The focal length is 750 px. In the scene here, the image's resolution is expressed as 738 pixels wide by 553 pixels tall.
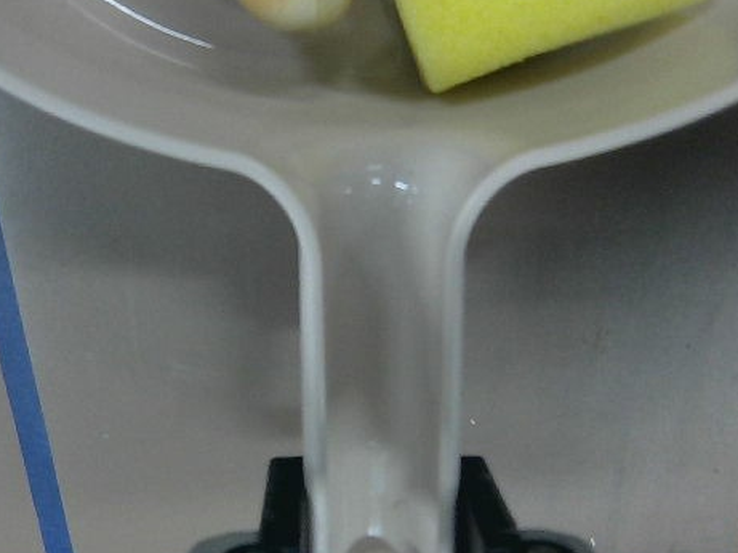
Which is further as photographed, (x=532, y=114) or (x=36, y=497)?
(x=36, y=497)

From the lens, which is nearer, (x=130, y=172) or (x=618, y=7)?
(x=618, y=7)

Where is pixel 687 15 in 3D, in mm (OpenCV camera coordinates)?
(71, -58, 174)

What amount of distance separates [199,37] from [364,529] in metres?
0.12

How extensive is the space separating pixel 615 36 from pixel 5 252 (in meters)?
0.17

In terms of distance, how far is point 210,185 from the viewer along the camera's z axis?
20.4 cm

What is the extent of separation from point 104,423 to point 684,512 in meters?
0.19

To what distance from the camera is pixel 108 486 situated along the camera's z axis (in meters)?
0.24

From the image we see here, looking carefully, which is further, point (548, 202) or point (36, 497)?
point (36, 497)

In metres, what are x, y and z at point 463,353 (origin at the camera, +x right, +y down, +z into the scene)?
(0.028, 0.023, 0.224)

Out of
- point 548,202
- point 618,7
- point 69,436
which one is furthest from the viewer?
point 69,436

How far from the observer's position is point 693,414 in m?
0.23

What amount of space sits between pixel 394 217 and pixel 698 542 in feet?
0.56

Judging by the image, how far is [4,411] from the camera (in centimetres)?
22.8

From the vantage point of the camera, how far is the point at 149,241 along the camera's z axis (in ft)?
0.69

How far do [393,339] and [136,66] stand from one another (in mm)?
88

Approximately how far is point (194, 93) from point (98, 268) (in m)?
0.06

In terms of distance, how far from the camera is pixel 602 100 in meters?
0.16

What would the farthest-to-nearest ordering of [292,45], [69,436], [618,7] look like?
[69,436] → [292,45] → [618,7]

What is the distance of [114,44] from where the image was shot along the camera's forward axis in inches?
6.98

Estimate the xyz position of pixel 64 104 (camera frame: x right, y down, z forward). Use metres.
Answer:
(-0.057, -0.032, 0.140)

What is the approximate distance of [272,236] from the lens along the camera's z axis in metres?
0.21

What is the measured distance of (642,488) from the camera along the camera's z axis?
0.798 feet
